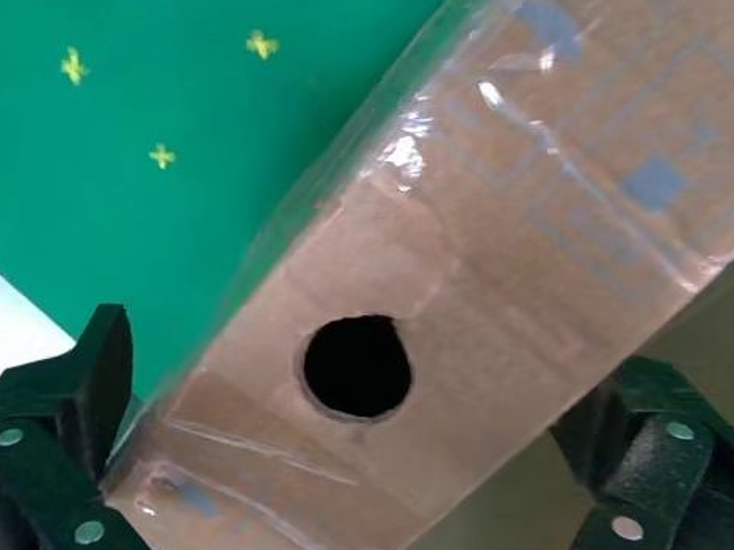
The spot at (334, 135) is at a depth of 0.331 metres.
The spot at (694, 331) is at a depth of 0.311 metres.
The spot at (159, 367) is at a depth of 0.388 metres.
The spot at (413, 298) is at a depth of 0.103 metres.
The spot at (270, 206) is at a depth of 0.348 metres.
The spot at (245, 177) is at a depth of 0.344 metres.
